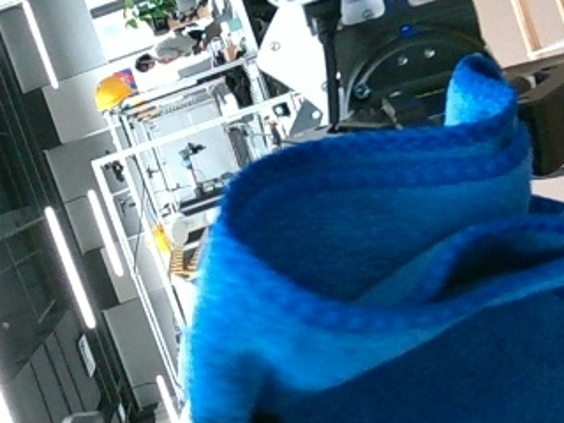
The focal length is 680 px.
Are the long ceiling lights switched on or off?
Switched on

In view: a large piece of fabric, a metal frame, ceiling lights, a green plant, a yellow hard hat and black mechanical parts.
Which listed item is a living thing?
Plant

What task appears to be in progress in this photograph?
A robotic gripper appears to be handling a blue cloth.

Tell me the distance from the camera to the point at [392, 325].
12 cm

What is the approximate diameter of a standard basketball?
A standard basketball is approximately 24 centimetres in diameter.

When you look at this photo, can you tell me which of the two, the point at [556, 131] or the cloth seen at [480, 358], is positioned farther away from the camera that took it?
the point at [556, 131]

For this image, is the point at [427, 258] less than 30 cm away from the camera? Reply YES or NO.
YES

